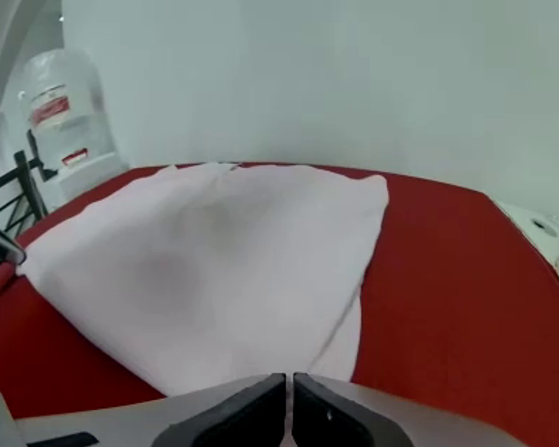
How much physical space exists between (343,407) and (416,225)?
0.27 meters

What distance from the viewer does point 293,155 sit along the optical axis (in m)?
0.57

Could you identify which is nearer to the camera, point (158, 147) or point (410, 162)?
point (410, 162)

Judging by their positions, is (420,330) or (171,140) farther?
(171,140)

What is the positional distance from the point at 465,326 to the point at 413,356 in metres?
0.06

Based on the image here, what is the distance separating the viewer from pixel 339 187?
33.2 centimetres

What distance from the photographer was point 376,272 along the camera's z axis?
18.4cm

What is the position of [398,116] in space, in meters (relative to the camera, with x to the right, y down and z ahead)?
(0.256, -0.247, 0.428)

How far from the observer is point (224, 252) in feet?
0.67

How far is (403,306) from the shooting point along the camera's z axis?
0.15 meters

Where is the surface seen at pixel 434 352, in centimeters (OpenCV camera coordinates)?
(10.7, 8.3, 10.8)

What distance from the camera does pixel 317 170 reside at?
41.6 cm

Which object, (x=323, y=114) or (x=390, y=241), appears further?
(x=323, y=114)

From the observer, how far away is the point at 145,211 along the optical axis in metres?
0.32

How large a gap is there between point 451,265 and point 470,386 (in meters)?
0.13

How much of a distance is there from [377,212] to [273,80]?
0.43 m

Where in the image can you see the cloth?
(209, 265)

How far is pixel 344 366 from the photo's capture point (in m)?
0.12
